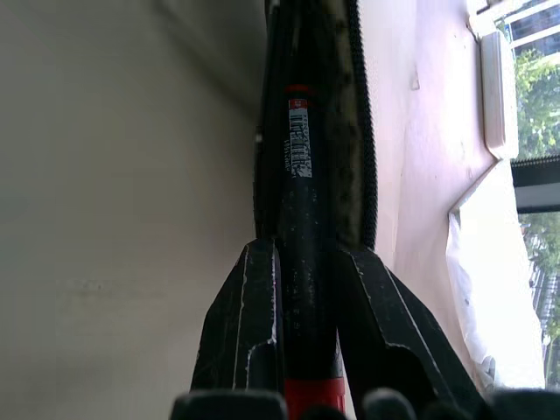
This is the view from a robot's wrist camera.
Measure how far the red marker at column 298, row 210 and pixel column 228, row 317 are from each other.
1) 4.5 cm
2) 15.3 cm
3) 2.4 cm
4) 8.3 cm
1
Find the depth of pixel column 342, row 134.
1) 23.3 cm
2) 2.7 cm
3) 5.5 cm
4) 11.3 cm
4
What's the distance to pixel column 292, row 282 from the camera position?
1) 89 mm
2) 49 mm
1
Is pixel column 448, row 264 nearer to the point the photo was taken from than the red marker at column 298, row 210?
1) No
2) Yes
1
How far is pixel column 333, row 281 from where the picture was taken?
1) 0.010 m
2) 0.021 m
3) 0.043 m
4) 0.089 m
4
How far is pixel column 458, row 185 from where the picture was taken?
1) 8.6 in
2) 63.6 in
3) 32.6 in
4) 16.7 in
4
